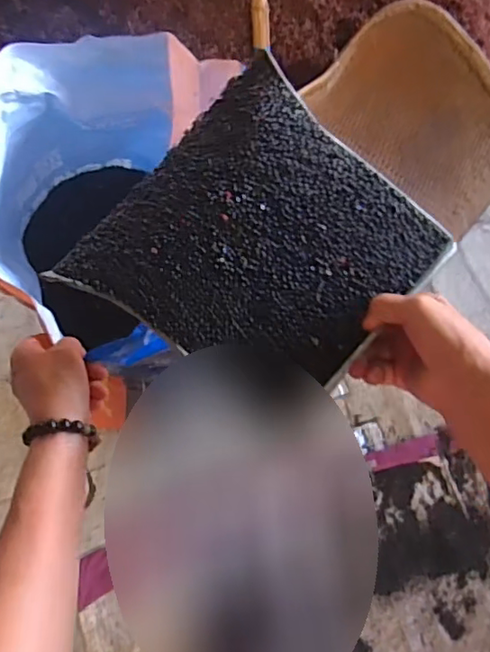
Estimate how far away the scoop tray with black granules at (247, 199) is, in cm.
45.5
